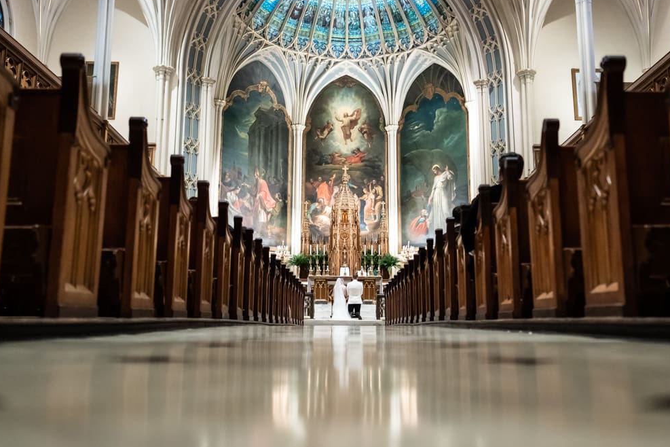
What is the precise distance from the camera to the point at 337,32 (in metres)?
21.2

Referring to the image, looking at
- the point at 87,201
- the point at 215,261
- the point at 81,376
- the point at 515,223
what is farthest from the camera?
the point at 215,261

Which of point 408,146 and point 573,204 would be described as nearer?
point 573,204

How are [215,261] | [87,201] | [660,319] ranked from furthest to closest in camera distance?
[215,261] → [87,201] → [660,319]

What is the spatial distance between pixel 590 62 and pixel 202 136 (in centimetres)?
989

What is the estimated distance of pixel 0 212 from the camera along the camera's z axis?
9.03 feet

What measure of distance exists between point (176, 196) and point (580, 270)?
3.06 metres

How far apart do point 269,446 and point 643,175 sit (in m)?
3.19

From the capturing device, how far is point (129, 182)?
14.1 ft

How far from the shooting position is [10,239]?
3276 millimetres

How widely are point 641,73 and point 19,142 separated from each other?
50.2 feet

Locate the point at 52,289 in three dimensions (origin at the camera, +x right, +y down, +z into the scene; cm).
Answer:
(-135, 32, 315)

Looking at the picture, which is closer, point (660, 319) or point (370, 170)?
point (660, 319)

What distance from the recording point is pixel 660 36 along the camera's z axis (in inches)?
583

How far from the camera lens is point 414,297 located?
34.3 feet

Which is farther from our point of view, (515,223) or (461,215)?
(461,215)

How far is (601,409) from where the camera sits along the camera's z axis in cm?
70

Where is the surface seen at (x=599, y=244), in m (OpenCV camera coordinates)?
(1.44, 0.11, 3.49)

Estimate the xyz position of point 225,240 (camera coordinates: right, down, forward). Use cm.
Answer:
(-116, 17, 693)

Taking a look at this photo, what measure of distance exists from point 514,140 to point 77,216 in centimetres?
1351

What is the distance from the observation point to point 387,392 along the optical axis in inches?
34.8

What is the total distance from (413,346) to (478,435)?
1627mm

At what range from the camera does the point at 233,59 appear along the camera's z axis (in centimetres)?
1891
